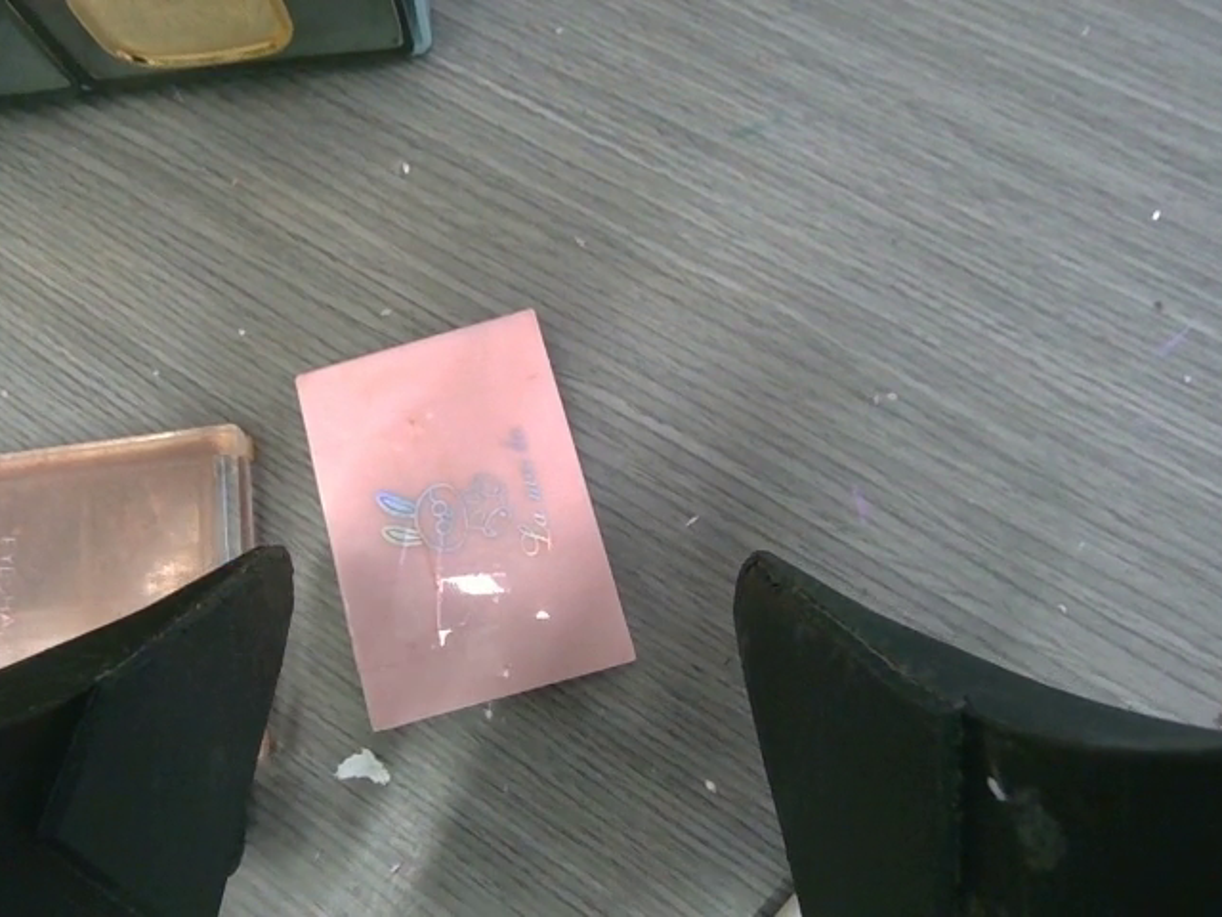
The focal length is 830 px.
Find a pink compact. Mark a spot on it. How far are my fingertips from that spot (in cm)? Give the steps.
Where the fingertips would meet: pixel (505, 569), depth ≈ 14.9 cm
Pink compact: pixel (474, 572), depth ≈ 15.7 cm
Ahead = object depth - fingertip depth = 15.7 - 14.9 = 0.8 cm
Right of the fingertips ≈ -0.6 cm
Down from the fingertips ≈ 0.2 cm
Total distance = √(ahead² + right² + down²) = √(0.8² + (-0.6)² + 0.2²) = 1.0 cm
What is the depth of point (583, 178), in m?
0.186
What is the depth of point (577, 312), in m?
0.179
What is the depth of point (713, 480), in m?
0.169
